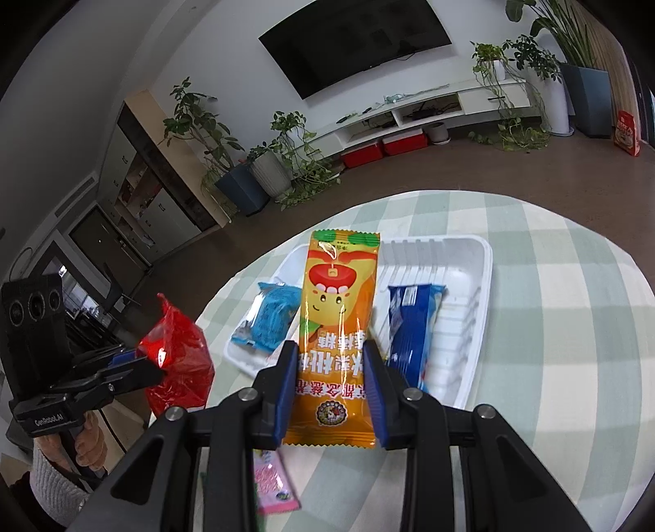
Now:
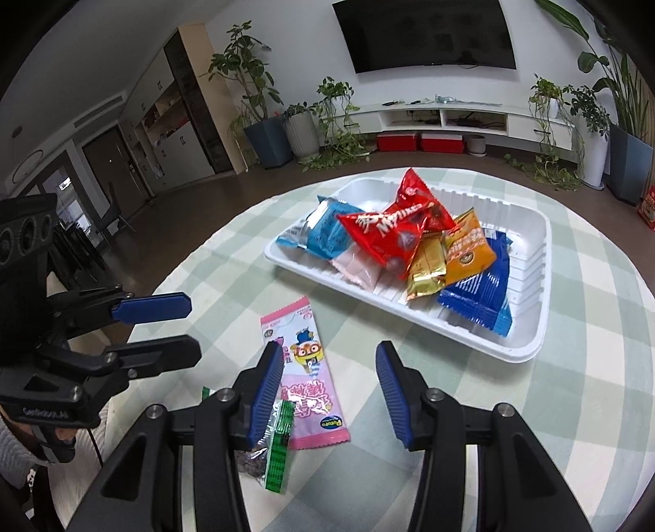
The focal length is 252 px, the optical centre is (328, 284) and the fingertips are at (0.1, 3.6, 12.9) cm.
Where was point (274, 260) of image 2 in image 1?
[231, 361]
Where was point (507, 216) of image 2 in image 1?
[443, 252]
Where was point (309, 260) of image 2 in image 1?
[261, 353]
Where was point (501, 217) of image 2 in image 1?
[437, 255]
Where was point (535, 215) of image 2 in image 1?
[473, 243]
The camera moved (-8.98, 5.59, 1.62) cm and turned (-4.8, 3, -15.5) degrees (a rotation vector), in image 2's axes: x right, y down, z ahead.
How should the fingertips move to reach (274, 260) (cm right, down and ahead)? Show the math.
Same point in image 1: (231, 361)
Lens distortion: too large to triangulate
Depth by eye ≈ 25.2 cm
Right of the camera = (x - centre x) * depth / focal length = (274 - 328) * 25.2 / 252 = -5.4 cm
Down from the camera = (y - centre y) * depth / focal length = (260 - 284) * 25.2 / 252 = -2.4 cm
From the fingertips = (right, down, depth) - fingertips = (-5.4, -2.4, 25.2) - (0.1, 3.6, 12.9) = (-5.5, -6.0, 12.3) cm
Between the fingers? no
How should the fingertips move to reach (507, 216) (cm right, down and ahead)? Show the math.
Same point in image 1: (443, 252)
Lens distortion: too large to triangulate
Depth by eye ≈ 22.2 cm
Right of the camera ≈ 20.0 cm
Down from the camera ≈ -7.6 cm
From the fingertips = (right, down, depth) - fingertips = (20.0, -7.6, 22.2) - (0.1, 3.6, 12.9) = (19.9, -11.2, 9.3) cm
Between the fingers? no
